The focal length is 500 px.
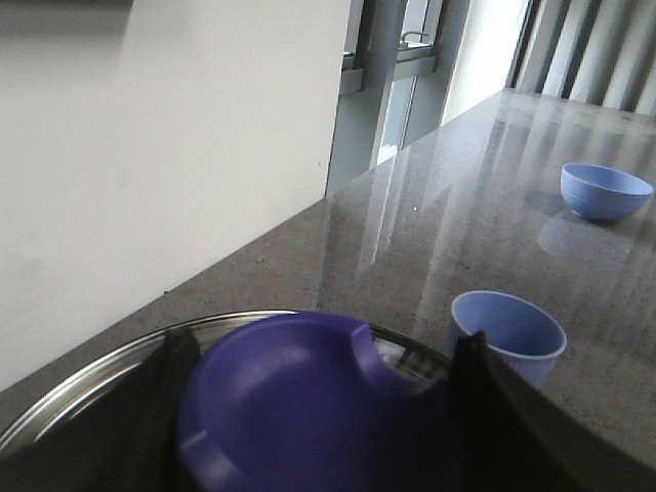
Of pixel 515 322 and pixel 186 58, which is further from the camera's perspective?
pixel 186 58

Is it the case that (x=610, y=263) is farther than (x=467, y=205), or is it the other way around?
(x=467, y=205)

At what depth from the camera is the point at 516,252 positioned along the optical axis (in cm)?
75.6

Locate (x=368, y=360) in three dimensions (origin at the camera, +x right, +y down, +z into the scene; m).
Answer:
(0.008, 0.028, 0.107)

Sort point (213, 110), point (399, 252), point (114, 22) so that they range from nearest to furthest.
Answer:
point (114, 22) → point (213, 110) → point (399, 252)

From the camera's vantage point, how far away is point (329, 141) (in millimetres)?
807

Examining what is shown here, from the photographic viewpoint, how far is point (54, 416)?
0.186 metres

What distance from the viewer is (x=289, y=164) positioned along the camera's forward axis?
710 mm

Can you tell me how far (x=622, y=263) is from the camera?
773mm

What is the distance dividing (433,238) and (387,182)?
22.5 cm

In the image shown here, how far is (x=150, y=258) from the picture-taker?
1.642 feet

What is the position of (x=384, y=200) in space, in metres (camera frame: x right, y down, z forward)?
(0.098, -0.044, 0.877)

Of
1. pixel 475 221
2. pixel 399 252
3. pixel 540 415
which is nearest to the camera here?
pixel 540 415

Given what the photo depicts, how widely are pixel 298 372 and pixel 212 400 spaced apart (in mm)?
19

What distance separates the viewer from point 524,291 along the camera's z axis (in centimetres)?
65.4

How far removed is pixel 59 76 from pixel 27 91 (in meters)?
0.027

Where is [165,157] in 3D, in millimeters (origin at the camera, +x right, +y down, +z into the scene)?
(-153, -64, 476)

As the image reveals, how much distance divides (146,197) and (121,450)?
0.426 meters

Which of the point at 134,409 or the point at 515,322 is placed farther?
the point at 515,322

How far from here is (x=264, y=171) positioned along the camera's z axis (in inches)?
25.76

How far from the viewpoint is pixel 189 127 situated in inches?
19.48

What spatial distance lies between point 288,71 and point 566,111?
1.842 metres

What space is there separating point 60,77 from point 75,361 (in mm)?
229
